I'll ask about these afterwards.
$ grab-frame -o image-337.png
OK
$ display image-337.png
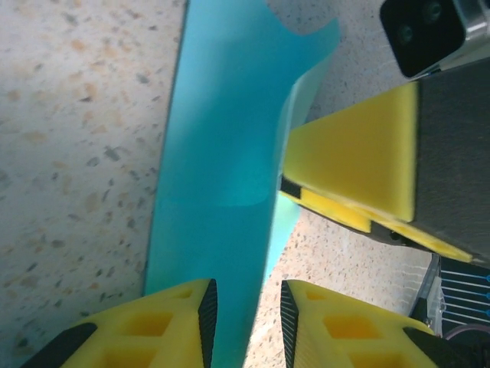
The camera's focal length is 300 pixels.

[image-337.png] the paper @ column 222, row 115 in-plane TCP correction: 11mm to the left, 42mm up
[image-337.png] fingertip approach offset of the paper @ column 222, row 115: 52mm
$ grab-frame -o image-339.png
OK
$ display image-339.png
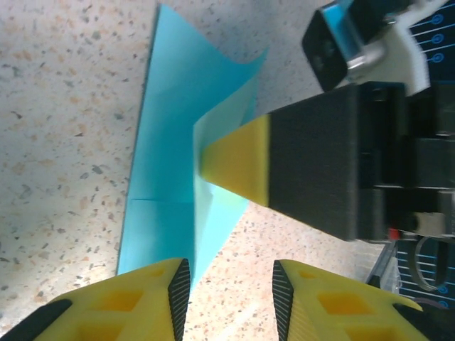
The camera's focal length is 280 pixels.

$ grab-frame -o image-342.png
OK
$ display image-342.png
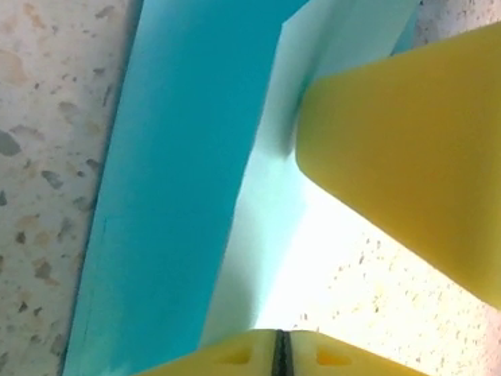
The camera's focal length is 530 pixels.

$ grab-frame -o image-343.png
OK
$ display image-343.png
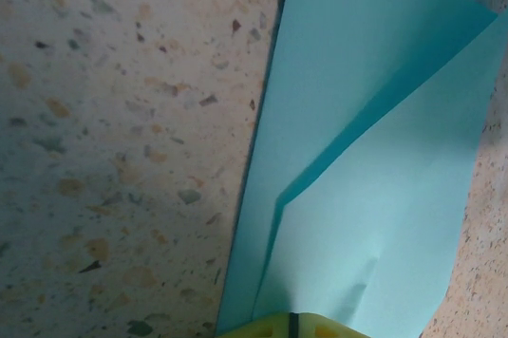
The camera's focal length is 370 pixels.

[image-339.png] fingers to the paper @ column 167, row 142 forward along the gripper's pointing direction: 70mm
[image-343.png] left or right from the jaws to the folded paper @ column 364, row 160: Right
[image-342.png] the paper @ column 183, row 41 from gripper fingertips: 58mm
